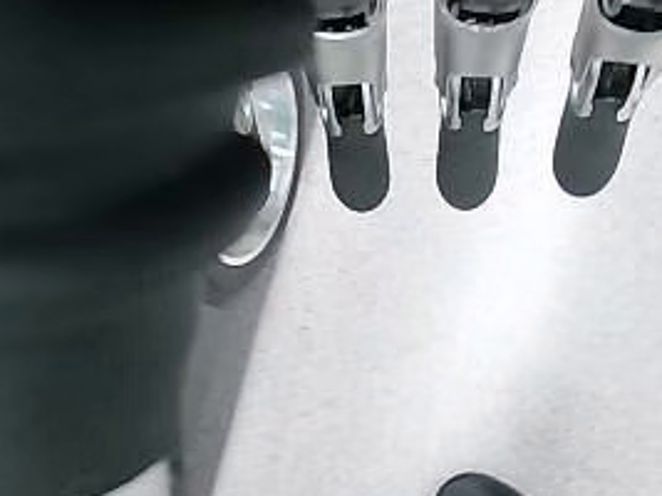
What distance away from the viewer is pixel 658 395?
1.748ft

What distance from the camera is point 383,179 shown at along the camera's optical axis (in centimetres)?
19.3

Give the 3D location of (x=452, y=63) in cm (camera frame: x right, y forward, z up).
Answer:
(2.5, 16.6, 3.6)

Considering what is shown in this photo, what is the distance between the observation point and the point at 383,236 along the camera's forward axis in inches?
23.74

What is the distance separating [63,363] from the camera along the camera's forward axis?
2.37 inches

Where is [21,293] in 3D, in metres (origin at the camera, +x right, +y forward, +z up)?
(-0.022, 0.056, -0.003)

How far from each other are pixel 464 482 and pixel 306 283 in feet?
0.636

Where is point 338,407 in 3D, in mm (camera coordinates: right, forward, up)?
(5, 583, -121)

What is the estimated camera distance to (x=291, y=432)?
587mm

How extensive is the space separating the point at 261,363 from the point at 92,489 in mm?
544

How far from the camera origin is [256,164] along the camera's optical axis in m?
0.070

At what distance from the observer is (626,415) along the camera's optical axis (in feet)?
1.753

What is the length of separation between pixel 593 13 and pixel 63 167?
111 millimetres

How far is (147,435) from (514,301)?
20.63 inches

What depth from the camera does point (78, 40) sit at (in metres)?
0.052

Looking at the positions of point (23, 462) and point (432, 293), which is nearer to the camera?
point (23, 462)

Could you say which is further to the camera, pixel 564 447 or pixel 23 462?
pixel 564 447

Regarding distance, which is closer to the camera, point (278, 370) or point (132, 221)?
point (132, 221)

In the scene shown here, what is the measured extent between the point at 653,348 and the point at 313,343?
0.248 meters

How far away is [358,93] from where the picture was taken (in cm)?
17.0

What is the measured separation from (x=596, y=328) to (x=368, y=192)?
1.334 ft
